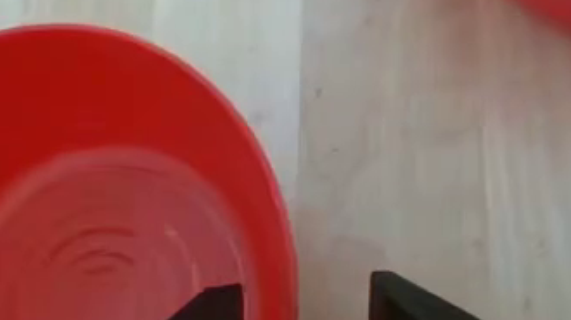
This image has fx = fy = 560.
The picture puts the plant at x=21, y=243 at a depth of 5.7 in.
The spot at pixel x=141, y=265 has a depth from the camera of 5.6 in.
From the lens, the spot at pixel x=4, y=123 is about 5.4 in away.
Comparing the spot at pixel x=558, y=121 with the spot at pixel x=6, y=16, the nearer to the camera is the spot at pixel x=558, y=121.
Comparing how far the spot at pixel x=179, y=54 and the spot at pixel x=85, y=85 are from the camera, the farther is the spot at pixel x=179, y=54.
